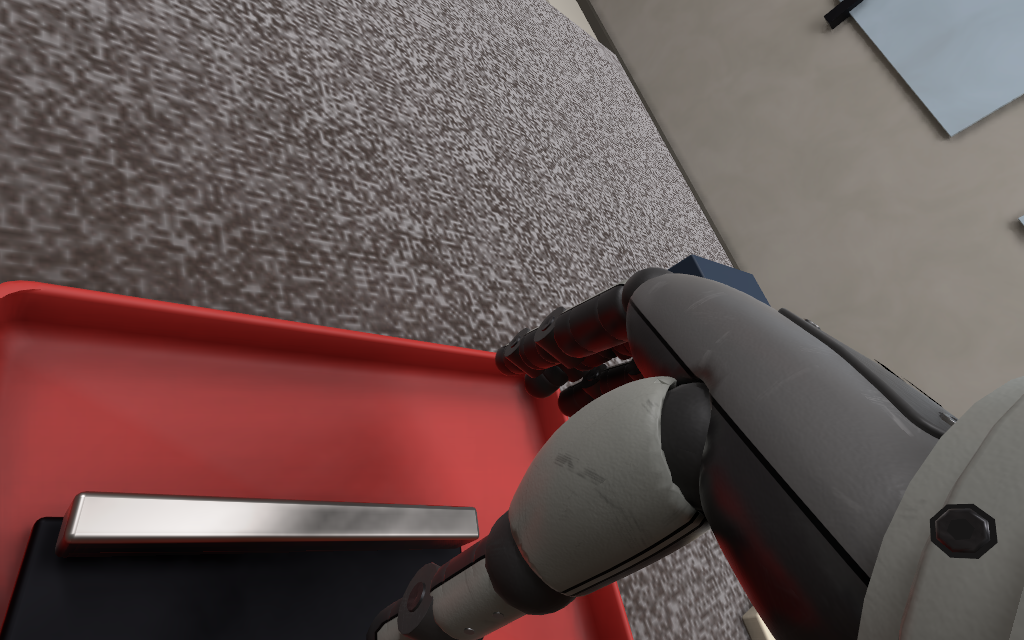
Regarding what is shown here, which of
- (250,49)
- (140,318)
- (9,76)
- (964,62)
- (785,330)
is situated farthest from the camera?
(964,62)

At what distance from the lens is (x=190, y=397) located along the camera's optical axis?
0.566 feet

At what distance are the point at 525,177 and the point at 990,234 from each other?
3.088m

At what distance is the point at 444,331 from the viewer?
0.275 metres

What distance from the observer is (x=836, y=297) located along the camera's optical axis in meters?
2.923

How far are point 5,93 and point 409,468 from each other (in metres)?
0.198

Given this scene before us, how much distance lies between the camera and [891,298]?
275.0cm

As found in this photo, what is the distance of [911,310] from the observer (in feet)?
8.826

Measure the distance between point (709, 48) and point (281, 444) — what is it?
4.058 meters

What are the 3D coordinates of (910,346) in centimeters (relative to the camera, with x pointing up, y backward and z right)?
(-13.6, -268.5, 204.1)

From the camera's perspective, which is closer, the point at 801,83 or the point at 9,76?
the point at 9,76

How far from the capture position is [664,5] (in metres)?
3.756

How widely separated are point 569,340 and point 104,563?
13.1 cm

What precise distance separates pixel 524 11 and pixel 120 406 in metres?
0.649

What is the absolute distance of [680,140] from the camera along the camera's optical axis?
361.5 cm

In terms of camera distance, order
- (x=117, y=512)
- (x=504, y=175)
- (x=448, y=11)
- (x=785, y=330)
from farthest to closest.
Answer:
1. (x=448, y=11)
2. (x=504, y=175)
3. (x=117, y=512)
4. (x=785, y=330)

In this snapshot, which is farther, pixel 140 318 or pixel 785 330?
pixel 140 318

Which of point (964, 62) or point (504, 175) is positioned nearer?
point (504, 175)

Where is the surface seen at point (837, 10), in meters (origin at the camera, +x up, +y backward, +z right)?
(1.727, -2.925, 1.816)

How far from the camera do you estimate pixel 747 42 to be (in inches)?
131.36

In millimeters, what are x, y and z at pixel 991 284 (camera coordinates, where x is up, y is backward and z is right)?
(168, -2487, 2275)

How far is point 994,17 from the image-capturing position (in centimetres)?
250.1

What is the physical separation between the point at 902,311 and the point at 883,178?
28.30 inches
